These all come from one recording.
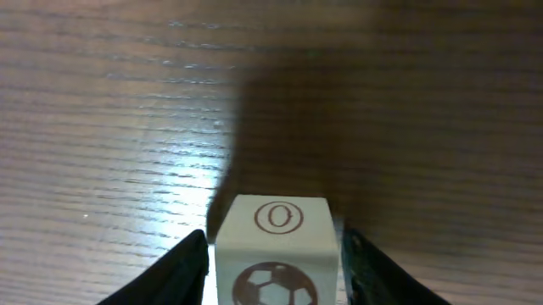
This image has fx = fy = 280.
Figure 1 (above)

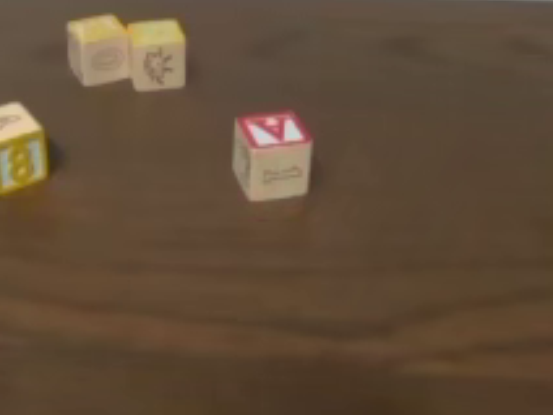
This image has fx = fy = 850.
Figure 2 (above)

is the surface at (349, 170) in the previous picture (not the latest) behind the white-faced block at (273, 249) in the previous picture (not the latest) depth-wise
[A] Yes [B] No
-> A
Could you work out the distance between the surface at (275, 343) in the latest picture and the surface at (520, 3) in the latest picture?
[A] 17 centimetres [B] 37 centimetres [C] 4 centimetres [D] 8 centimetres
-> B
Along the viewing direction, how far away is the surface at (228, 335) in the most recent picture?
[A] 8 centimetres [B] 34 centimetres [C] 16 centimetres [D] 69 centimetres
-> B
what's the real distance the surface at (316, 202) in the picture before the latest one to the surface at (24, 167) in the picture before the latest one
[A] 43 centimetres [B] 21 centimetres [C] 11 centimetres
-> C
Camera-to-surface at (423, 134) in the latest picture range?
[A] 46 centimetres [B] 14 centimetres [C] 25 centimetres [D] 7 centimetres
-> A
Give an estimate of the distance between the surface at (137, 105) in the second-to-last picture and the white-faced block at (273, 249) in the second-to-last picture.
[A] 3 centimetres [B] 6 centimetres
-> B
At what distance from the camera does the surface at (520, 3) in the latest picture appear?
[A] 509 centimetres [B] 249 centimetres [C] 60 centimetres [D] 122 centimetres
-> C
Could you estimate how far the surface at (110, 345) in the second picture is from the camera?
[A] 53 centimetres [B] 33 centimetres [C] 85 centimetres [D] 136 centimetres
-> B
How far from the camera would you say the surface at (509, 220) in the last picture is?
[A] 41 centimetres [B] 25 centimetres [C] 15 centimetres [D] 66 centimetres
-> A
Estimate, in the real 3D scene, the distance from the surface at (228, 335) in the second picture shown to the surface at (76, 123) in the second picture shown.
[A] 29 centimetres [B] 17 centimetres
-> B
